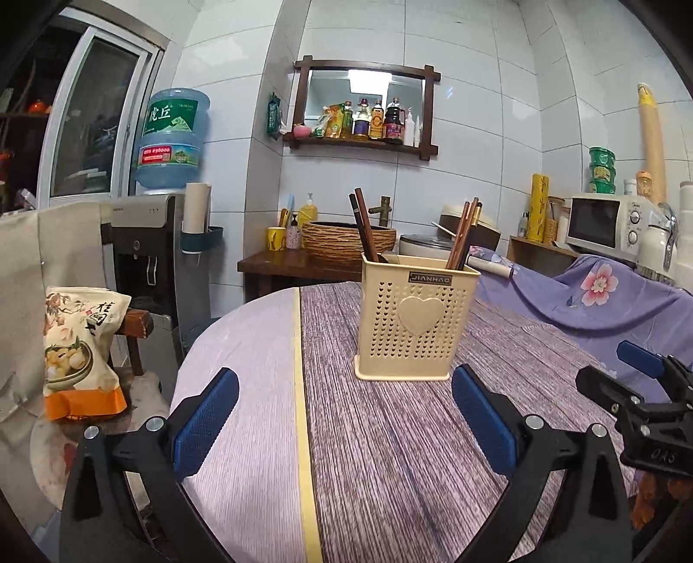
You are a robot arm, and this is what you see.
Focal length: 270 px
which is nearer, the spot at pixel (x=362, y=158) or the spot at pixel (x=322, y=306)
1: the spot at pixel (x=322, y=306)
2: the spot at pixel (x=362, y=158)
1
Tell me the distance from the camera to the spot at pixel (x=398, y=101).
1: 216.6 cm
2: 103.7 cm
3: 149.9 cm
2
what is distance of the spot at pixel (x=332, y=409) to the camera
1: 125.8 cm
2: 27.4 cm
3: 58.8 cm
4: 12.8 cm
2
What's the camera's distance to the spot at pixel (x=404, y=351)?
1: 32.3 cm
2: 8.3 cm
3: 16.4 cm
1
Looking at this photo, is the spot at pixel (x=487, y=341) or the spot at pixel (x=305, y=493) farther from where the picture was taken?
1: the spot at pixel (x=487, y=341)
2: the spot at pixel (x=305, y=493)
1
